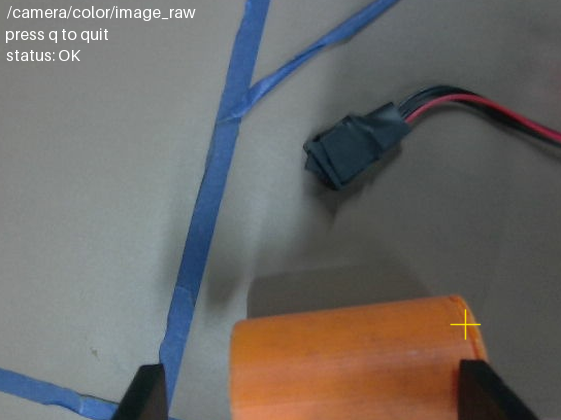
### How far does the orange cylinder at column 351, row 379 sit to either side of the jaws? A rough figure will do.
12 mm right

